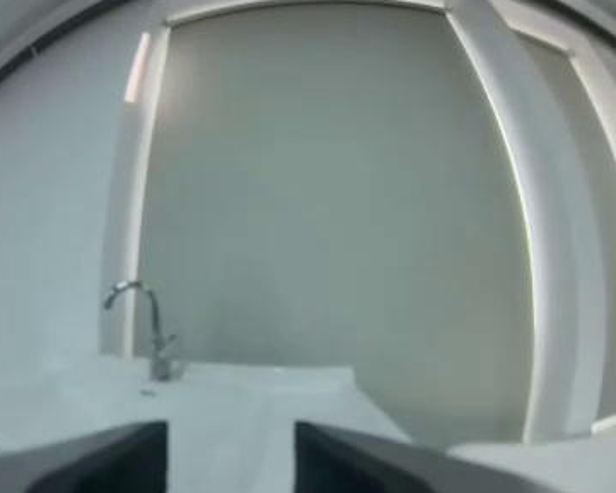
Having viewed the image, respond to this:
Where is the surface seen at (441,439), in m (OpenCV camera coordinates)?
(0.515, 0.627, 0.745)

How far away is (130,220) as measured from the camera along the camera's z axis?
80.0 centimetres

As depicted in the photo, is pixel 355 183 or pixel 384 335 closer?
pixel 384 335

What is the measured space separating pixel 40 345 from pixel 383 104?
5.261 feet

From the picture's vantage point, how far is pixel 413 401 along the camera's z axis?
0.770 m

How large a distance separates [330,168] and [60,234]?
1.006 metres

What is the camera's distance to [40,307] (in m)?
0.571

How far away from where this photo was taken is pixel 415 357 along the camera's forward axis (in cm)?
80.2

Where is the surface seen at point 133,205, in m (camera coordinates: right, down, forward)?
(-0.643, -0.185, 0.829)

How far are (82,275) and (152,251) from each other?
0.274 meters

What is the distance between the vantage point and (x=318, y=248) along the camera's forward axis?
0.864 meters

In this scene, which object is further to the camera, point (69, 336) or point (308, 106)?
point (308, 106)

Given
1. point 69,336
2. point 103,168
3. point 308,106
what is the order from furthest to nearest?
point 308,106 > point 103,168 > point 69,336

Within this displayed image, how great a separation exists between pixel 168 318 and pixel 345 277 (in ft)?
2.068

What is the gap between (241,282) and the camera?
825mm

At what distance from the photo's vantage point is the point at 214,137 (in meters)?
0.953

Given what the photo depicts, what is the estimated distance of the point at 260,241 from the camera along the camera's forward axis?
0.861 m

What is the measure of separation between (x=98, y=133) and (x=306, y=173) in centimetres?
80.9

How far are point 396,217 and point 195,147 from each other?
785mm

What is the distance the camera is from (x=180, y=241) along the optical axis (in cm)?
84.8

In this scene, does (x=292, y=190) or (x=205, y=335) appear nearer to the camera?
(x=205, y=335)

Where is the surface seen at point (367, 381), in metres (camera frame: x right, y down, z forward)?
(0.214, 0.422, 0.778)

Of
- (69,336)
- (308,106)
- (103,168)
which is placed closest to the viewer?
(69,336)
